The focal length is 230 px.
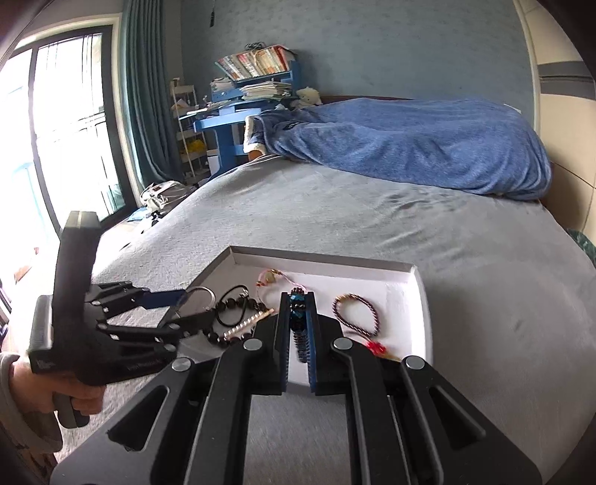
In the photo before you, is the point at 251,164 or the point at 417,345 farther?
the point at 251,164

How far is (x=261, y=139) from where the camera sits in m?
0.96

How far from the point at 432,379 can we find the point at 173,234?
545 millimetres

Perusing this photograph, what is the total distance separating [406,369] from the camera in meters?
0.06

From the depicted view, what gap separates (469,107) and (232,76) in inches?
64.20

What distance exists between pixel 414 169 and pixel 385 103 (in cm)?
45.4

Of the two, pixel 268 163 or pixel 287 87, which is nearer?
pixel 268 163

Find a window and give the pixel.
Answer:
(67, 123)

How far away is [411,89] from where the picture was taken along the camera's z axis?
1.18 metres

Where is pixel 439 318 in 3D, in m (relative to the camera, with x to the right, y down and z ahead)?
(0.189, 0.096, 0.246)

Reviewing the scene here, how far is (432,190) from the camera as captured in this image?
26.12 inches

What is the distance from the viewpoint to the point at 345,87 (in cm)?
135.6

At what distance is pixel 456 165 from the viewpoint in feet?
2.16

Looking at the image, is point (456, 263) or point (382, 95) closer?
point (456, 263)

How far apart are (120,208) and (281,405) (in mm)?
2214

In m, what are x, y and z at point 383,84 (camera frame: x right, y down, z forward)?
(0.626, -1.132, 1.238)

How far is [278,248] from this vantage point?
42.3 centimetres

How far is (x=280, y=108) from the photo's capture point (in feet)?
3.85
